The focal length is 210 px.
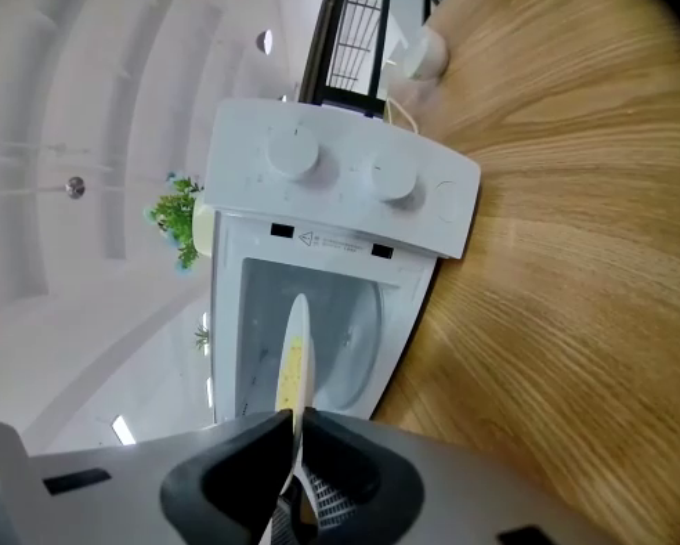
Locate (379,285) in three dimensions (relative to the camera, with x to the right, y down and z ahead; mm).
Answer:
(53, 17, 283)

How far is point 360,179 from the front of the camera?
0.165 metres

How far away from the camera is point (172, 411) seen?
2.777 metres

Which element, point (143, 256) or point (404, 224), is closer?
point (404, 224)

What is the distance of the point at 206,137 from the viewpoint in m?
3.413

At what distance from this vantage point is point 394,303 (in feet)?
0.794

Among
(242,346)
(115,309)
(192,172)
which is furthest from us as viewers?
(192,172)

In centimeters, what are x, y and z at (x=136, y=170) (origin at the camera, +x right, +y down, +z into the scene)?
(-274.6, -160.3, 203.4)

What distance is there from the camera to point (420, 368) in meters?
0.235

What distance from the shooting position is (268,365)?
446 millimetres

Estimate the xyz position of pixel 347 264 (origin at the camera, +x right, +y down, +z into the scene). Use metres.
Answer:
(0.008, -0.008, 0.214)

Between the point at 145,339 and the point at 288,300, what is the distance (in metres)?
1.785

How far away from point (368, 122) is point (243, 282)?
188 mm

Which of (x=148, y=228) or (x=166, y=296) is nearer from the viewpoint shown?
(x=166, y=296)

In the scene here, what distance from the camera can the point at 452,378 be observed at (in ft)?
0.601

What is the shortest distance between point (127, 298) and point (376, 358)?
2452 millimetres

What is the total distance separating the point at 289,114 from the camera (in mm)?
143

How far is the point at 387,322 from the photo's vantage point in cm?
24.5

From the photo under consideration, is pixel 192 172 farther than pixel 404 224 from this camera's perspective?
Yes

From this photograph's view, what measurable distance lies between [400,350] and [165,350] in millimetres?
4245

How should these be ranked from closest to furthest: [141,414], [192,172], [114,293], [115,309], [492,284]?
[492,284] < [115,309] < [114,293] < [141,414] < [192,172]

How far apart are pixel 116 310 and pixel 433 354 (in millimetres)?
2306

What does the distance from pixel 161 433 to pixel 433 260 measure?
515.5 cm
